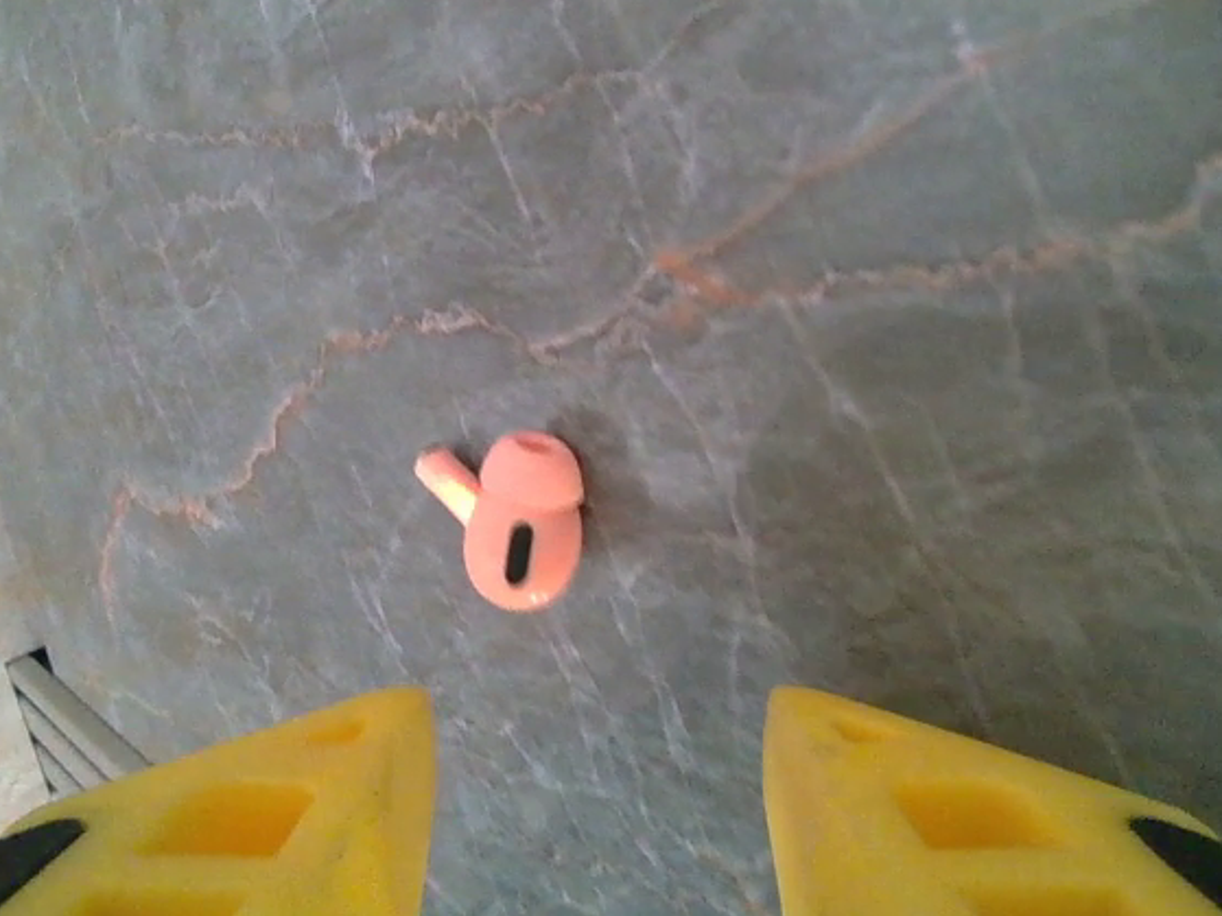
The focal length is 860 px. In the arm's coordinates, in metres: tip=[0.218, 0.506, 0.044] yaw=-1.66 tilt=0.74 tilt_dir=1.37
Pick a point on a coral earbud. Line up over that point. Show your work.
Coral earbud: pixel (523, 521)
Going straight down, the gripper lands at: (712, 638)
Offset right in the image ≈ -0.022 m
Offset up in the image ≈ 0.013 m
Image right, in the arm's axes = (cos(yaw), sin(yaw)) = (cos(-1.66), sin(-1.66)) = (-0.089, -0.996)
Image up, in the arm's axes = (-sin(yaw), cos(yaw)) = (0.996, -0.089)
Move = offset right * image right + offset up * image up = -0.022 * (-0.089, -0.996) + 0.013 * (0.996, -0.089) = (0.015, 0.021) m
Goal = tip + move = (0.218, 0.506) + (0.015, 0.021) = (0.233, 0.527) m
Length of the move = sqrt(0.015^2 + 0.021^2) = 0.026 m
Lined up already (within 0.02 m)? 0.026 >= 0.02, so no
